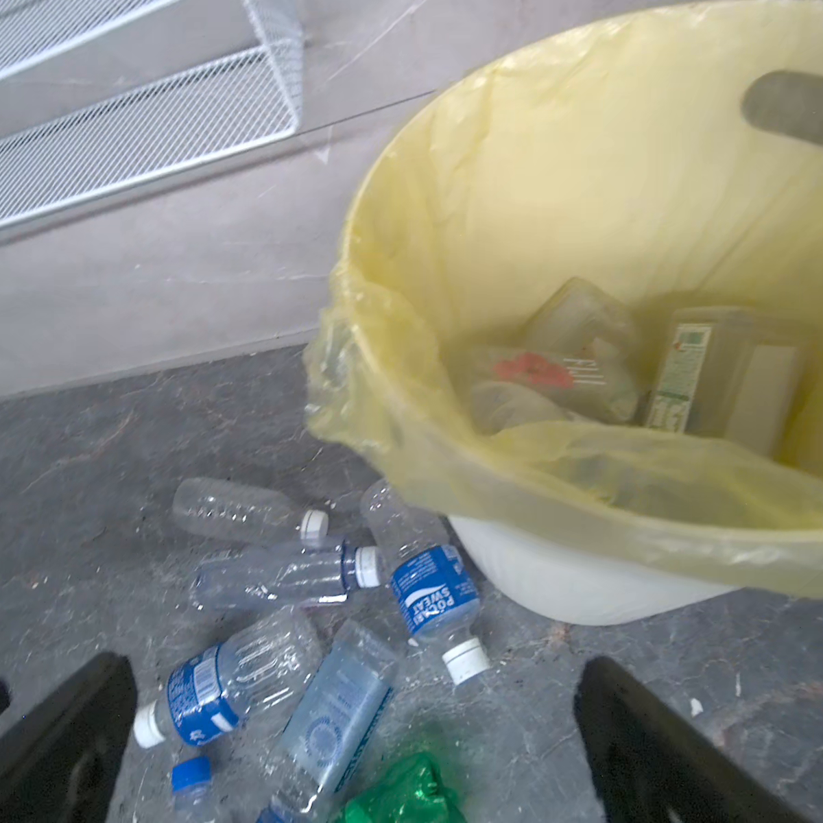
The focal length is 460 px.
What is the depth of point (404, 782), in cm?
31.8
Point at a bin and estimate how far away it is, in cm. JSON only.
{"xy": [788, 158], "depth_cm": 24.6}
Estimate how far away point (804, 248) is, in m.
0.256
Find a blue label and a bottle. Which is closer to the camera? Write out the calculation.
Blue label: pixel (431, 581), depth: about 36.1 cm
Bottle: pixel (257, 670), depth: about 42.9 cm
Depths: 36.1 < 42.9
Answer: blue label
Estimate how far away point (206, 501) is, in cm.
47.5
